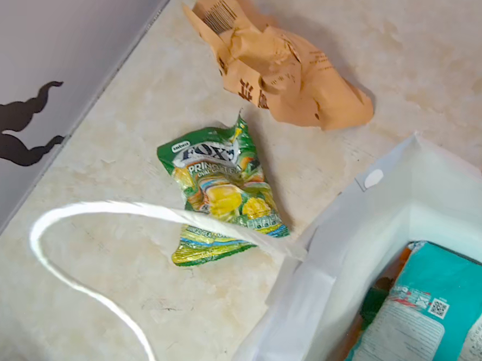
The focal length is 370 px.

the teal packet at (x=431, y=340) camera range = 24 centimeters
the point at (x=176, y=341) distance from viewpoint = 43 centimeters
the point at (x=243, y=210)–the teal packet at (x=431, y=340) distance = 23 centimeters
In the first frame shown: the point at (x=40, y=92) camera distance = 63 centimeters
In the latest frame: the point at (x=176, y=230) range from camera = 48 centimeters
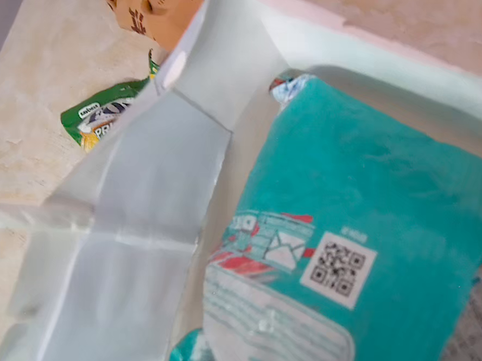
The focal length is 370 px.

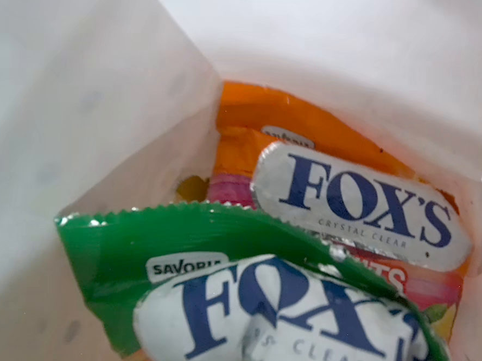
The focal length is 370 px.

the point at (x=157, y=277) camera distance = 10 centimeters
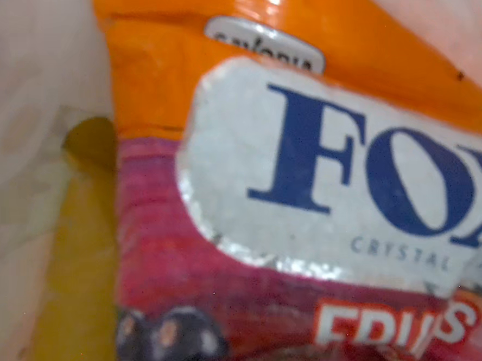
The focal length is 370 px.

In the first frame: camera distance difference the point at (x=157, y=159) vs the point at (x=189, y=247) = 11 centimeters
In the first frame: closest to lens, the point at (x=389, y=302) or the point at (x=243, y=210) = The point at (x=389, y=302)
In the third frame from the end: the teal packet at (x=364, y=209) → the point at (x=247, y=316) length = 3 centimeters
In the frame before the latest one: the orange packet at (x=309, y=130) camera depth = 15 centimeters
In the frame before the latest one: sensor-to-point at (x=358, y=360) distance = 6 centimeters
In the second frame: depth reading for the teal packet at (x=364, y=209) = 8 centimeters
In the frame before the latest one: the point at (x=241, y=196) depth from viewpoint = 15 centimeters
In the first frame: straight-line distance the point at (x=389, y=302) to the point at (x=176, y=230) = 29 centimeters
